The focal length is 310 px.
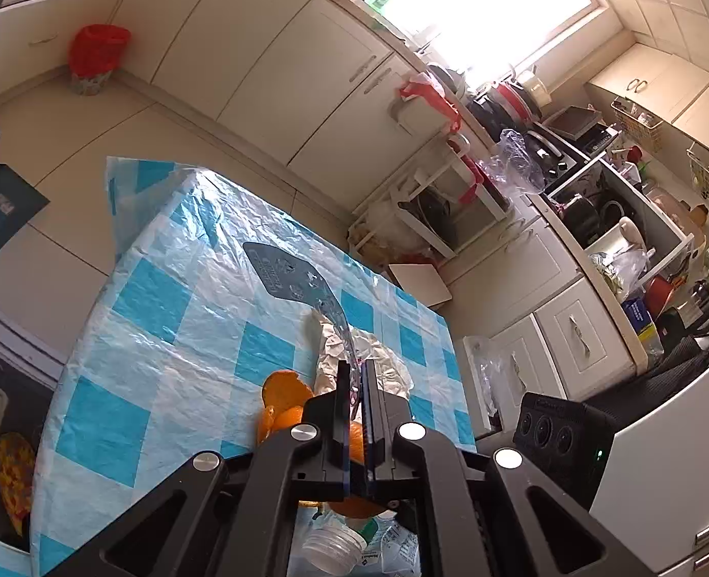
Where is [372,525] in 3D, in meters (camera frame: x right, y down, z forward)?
(0.015, 0.183, 0.193)

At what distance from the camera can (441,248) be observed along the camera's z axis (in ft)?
4.18

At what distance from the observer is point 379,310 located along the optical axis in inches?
17.43

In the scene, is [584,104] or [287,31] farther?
[584,104]

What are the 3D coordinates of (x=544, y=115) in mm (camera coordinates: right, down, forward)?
(1152, -1047, 1435)

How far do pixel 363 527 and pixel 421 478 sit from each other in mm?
185

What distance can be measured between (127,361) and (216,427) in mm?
81

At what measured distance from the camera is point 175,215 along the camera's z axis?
0.27 metres

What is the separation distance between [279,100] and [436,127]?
0.61m

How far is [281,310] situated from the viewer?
0.32 m

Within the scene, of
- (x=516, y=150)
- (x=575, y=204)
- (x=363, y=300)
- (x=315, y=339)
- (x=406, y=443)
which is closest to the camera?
(x=406, y=443)

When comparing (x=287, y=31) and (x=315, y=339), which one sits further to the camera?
(x=287, y=31)

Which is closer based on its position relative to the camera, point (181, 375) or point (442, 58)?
point (181, 375)

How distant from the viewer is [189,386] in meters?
0.20

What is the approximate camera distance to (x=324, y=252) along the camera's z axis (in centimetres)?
42.5

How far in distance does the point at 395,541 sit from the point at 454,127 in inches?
48.00

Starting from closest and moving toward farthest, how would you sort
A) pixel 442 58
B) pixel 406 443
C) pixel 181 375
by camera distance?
pixel 406 443, pixel 181 375, pixel 442 58

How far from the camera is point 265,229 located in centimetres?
36.1

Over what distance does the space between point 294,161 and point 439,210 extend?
64.5cm

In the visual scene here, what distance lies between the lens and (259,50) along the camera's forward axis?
87.9cm

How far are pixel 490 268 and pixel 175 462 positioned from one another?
1.20 m

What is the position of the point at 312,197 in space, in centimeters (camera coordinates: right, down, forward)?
(-19.0, -41.0, 137.1)

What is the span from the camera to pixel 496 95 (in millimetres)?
1260
